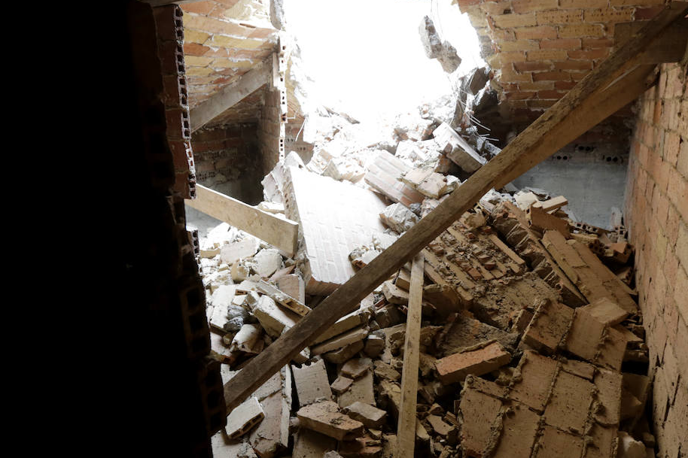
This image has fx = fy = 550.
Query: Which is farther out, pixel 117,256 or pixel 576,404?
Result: Pixel 576,404
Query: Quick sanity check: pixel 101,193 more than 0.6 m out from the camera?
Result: Yep
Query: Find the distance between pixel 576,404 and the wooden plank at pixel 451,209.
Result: 1.11 m
